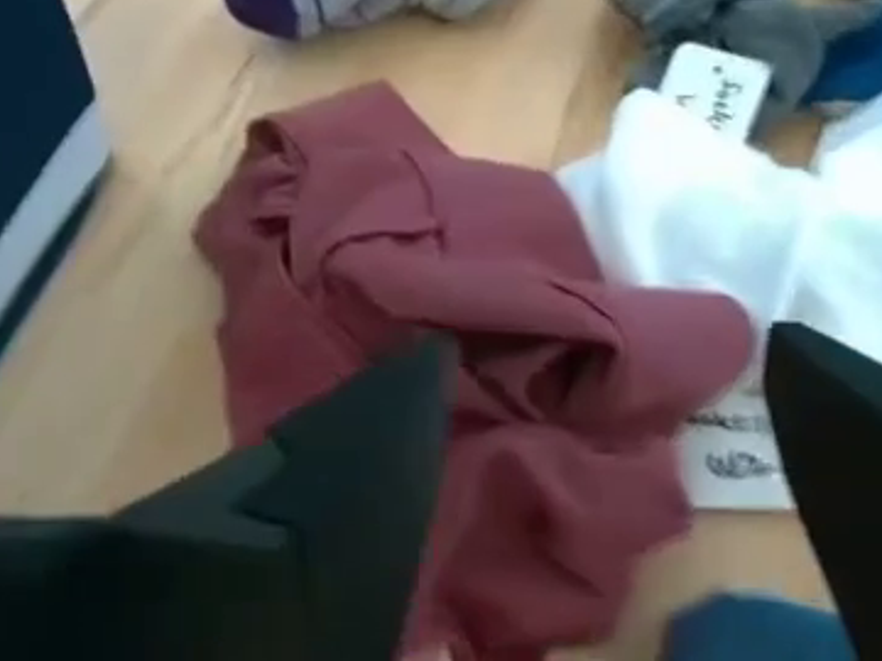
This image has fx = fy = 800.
Relative to the jaws, the side-to-side position of the cloth at 376,236 is 0.054 m left.
Counting only the direction the gripper points, the cloth at 376,236 is ahead of the jaw tips by 0.095 m.
Along where the gripper points, the separation between its tips and the white garment at 709,219 is 0.127 m.
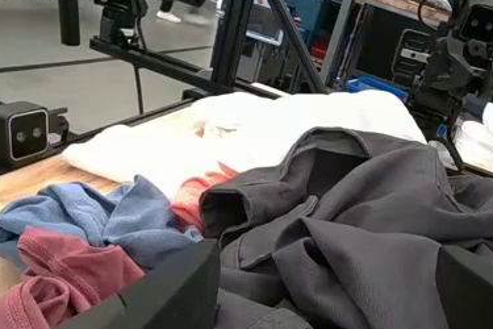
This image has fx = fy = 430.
Relative to the jaws, the side-to-side position of the garment at 186,204 is 0.100 m left.
Counting only the direction the gripper points, the garment at 186,204 is ahead of the jaw tips by 0.236 m.
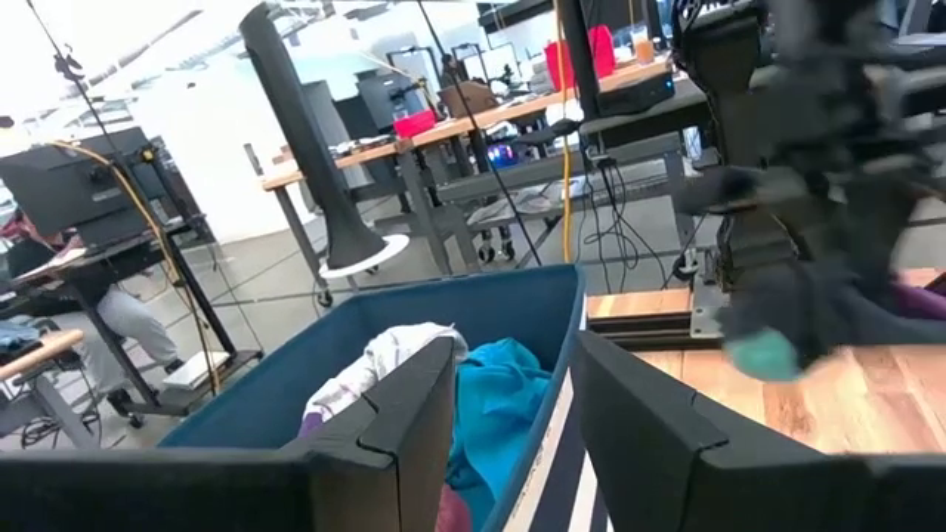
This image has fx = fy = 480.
Relative to the jaws, the side-to-side position of the white garment at 402,340 is 0.065 m left.
Counting only the direction the gripper points, the white garment at 402,340 is ahead of the jaw tips by 0.213 m.
